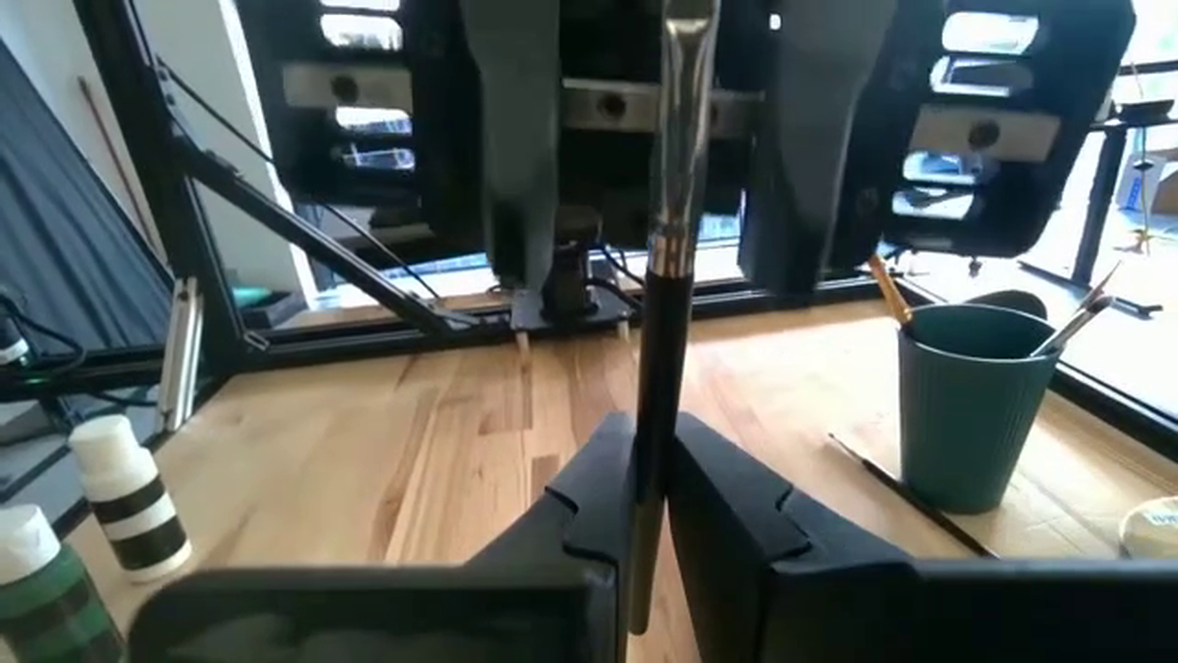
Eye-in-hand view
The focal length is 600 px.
depth from camera for the teal cup
Answer in centimetres. Reply in plain English. About 31.5 cm.
how big is the teal cup lengthwise
Answer in centimetres. Reply in plain English. Around 12.4 cm long.
I'd like the distance from the camera to the thin brush. Answer in centimetres. Reply in plain English. Approximately 8.0 cm.
